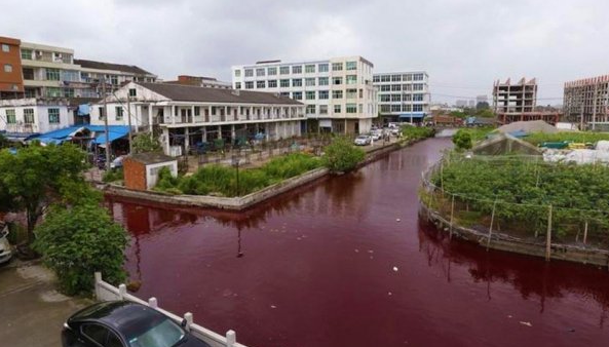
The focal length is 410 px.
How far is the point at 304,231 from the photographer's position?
65.7 feet

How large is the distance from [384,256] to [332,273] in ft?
9.26

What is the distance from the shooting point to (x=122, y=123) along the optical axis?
129 feet

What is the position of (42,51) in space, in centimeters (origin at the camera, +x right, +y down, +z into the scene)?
(-3261, -1517, 5208)

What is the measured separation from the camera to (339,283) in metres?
14.1

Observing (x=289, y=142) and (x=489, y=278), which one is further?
(x=289, y=142)

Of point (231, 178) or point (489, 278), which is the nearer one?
point (489, 278)

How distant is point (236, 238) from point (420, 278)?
850 cm

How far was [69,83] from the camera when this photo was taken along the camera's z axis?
53.5 metres

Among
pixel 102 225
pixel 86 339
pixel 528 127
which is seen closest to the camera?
pixel 86 339

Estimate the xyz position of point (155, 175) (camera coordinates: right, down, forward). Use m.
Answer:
(-9.51, 0.09, 26.67)

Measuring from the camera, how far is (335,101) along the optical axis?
226 ft

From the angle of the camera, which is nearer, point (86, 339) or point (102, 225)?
point (86, 339)

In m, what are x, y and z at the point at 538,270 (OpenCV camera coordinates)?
(8.32, 3.45, 14.61)

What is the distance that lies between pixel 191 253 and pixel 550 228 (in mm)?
13855

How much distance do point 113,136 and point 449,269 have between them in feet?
100

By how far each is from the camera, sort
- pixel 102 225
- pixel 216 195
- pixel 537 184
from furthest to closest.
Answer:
pixel 216 195, pixel 537 184, pixel 102 225

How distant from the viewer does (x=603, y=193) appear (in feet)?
53.2

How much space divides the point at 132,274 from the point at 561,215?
609 inches

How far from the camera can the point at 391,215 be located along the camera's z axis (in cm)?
2272

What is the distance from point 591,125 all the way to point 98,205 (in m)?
74.1

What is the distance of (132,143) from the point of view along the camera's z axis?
32.8 meters

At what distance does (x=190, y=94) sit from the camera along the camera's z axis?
43485 millimetres
